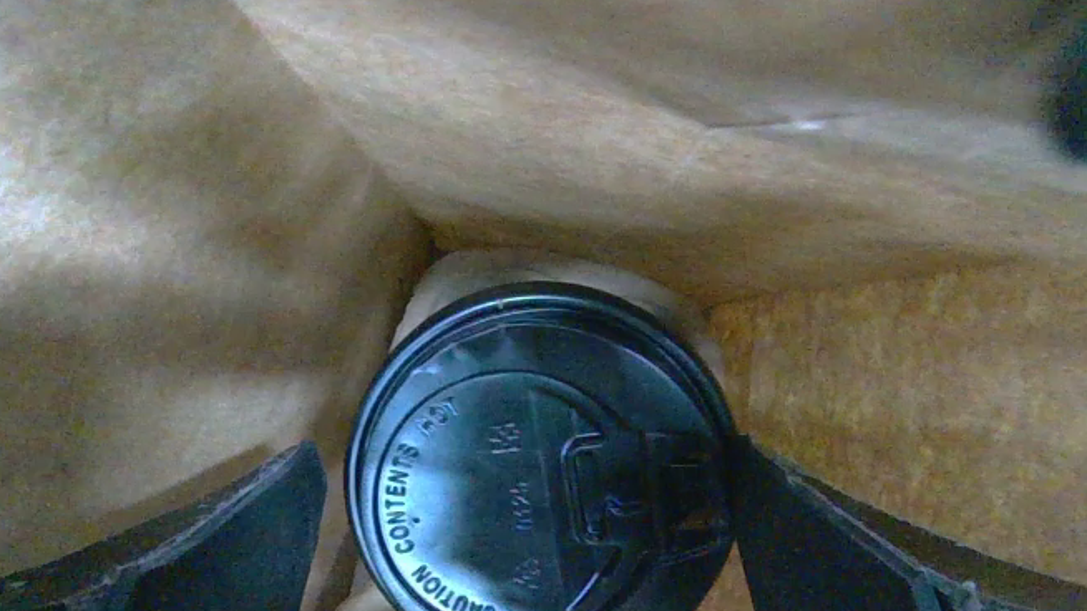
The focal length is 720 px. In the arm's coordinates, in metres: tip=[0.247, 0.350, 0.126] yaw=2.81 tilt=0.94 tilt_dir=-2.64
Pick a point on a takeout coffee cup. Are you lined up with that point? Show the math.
Takeout coffee cup: at (548, 477)
Where the gripper would land, going straight down: (524, 459)
Error right in the image ≈ -0.006 m (measured in the arm's xy plane; from this camera angle, the point appears right of the landing spot)
Error up in the image ≈ 0.002 m
Image right, in the arm's axes = (cos(yaw), sin(yaw)) = (cos(2.81), sin(2.81)) = (-0.946, 0.326)
Image up, in the arm's axes = (-sin(yaw), cos(yaw)) = (-0.326, -0.946)
Move = error right · image right + error up · image up = -0.006 · (-0.946, 0.326) + 0.002 · (-0.326, -0.946) = (0.005, -0.004) m
New position = tip + move = (0.247, 0.350) + (0.005, -0.004) = (0.252, 0.346) m
Distance to move = √(0.005² + (-0.004)²) = 0.006 m
Lined up (within 0.02 m)? 0.006 < 0.02, so yes
